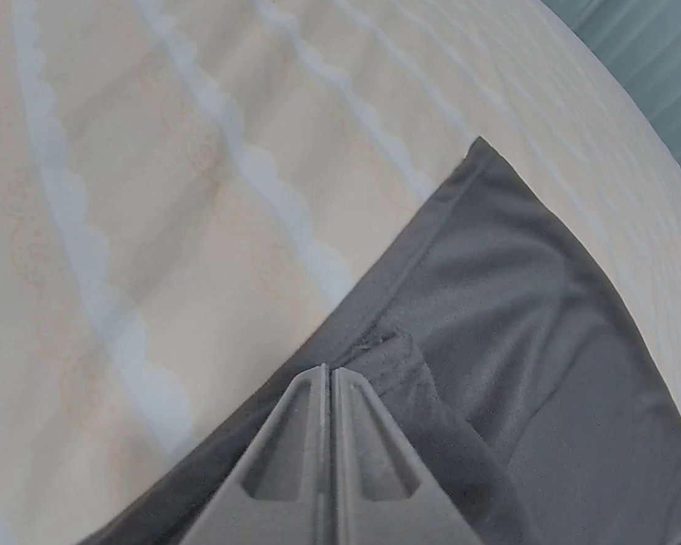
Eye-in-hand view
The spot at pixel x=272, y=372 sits 4.3 in from the camera.
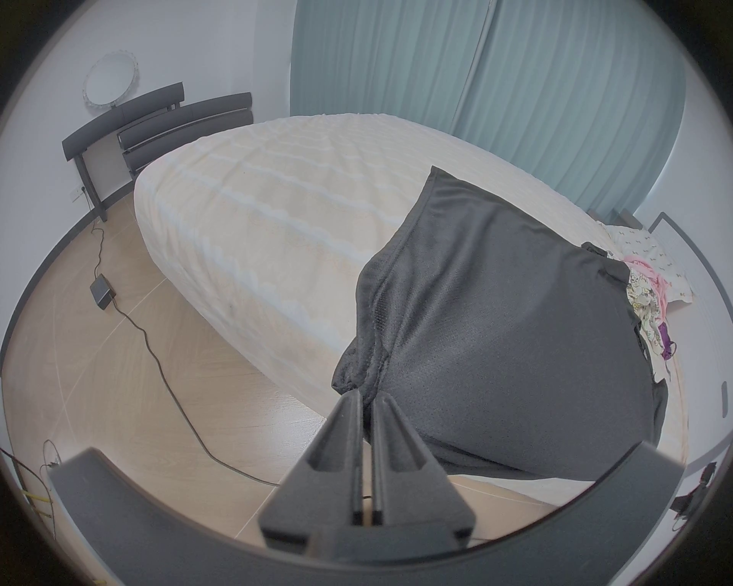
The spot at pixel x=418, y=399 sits 4.3 in from the camera.
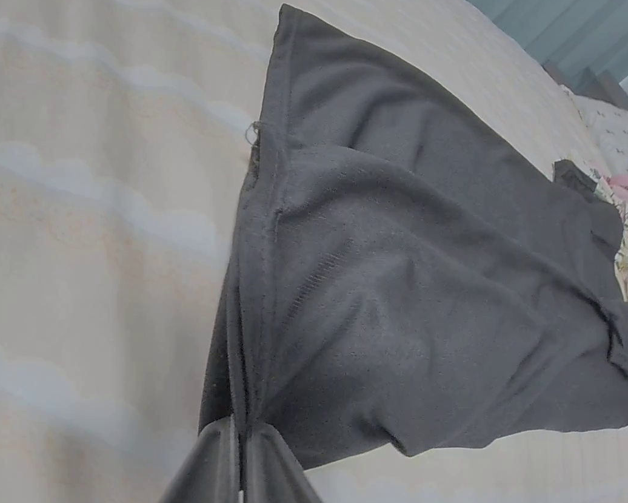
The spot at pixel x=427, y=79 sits 10.4 in from the camera.
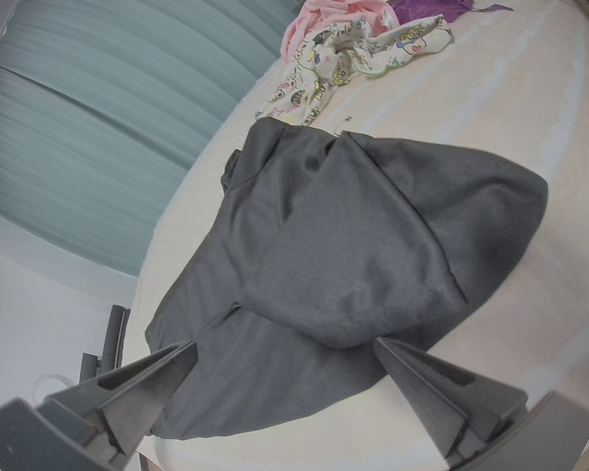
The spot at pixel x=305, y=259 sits 5.8 in from the camera.
